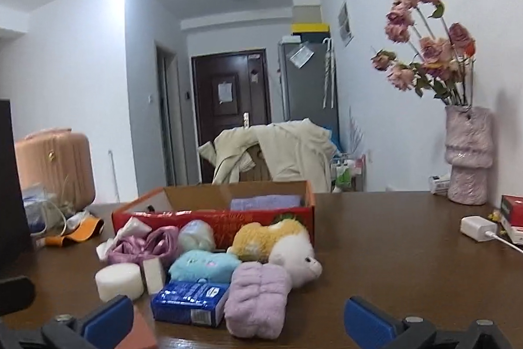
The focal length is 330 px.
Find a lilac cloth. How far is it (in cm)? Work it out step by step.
Position in the image: (254, 310)
Endpoints: (228, 295), (285, 306)
Apparent size = sqrt((285 - 228)^2 + (306 - 295)^2) = 58 px
Real size: about 5.3 cm
Depth = focal length * real size / apparent size = 330 * 5.3 / 58 = 30.2 cm
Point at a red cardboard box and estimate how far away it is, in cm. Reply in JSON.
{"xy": [194, 201], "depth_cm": 70.1}
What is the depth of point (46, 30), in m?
2.58
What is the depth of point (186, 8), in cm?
367.1
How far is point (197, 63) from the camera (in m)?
4.57
